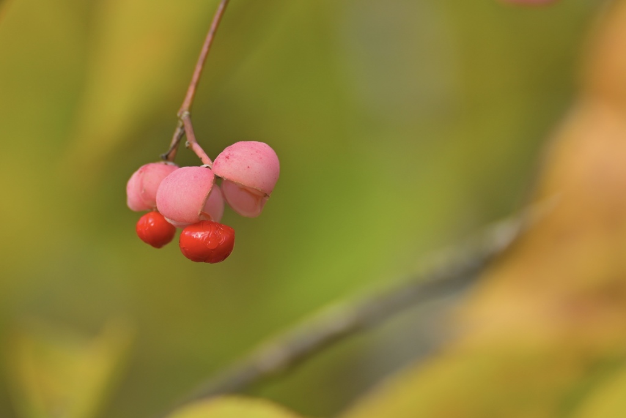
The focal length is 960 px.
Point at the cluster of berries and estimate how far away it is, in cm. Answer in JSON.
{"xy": [202, 199], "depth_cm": 11.3}
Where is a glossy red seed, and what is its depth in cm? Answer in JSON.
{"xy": [207, 242], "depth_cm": 11.7}
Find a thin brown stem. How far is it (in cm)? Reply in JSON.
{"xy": [193, 140], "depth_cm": 11.5}
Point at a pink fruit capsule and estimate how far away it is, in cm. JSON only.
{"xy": [247, 175], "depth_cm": 11.1}
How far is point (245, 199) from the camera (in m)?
0.121
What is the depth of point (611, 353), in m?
0.164
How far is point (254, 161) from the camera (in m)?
0.111
